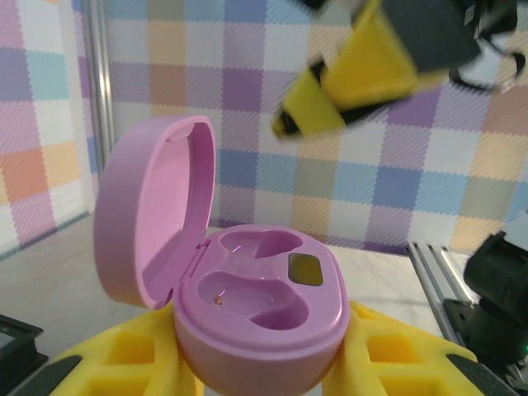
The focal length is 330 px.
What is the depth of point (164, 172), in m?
0.083
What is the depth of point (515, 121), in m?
0.605
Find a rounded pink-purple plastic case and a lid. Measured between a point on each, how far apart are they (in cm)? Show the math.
Rounded pink-purple plastic case: at (272, 338), depth ≈ 5.7 cm
Lid: at (134, 247), depth ≈ 5.7 cm
Offset in the image plane ≈ 2.9 cm
Depth offset = 5.7 - 5.7 = 0.0 cm
Total distance = √(offset in the image plane² + depth offset²) = √(2.9² + 0.0²) = 2.9 cm
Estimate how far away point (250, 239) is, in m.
0.101
